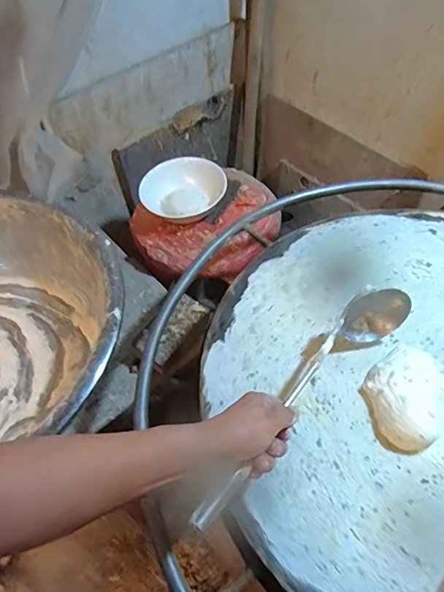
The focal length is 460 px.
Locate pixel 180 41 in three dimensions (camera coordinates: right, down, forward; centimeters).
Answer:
(-9.9, -60.8, 108.7)

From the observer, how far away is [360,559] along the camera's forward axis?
1.541 feet

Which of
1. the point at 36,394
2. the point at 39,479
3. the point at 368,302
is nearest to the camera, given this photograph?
the point at 39,479

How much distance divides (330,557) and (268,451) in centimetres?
13.4

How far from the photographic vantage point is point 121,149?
1137mm

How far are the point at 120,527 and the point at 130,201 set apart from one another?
90.7 centimetres

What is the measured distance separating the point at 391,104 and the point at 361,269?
53.3cm

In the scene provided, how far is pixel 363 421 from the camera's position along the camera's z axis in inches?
21.88

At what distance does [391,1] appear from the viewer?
92.4 cm

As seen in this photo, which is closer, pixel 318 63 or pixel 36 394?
pixel 36 394

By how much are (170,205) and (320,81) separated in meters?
0.501

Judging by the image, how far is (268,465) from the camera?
44.6cm

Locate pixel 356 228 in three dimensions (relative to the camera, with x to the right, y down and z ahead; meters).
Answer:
(0.224, -0.113, 0.759)

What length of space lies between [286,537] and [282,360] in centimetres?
21.2

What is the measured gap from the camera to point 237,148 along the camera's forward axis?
1373 mm

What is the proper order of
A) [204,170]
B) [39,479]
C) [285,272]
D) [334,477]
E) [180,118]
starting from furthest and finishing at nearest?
[180,118], [204,170], [285,272], [334,477], [39,479]

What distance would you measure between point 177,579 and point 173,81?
3.519ft

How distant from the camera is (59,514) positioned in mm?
345

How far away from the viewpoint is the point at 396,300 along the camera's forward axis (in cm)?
58.6

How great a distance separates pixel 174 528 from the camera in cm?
124.5

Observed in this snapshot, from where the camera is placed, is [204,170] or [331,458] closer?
[331,458]

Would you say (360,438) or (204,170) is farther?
(204,170)

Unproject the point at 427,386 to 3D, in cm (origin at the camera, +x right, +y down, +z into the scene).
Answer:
(24.7, 10.9, 54.7)
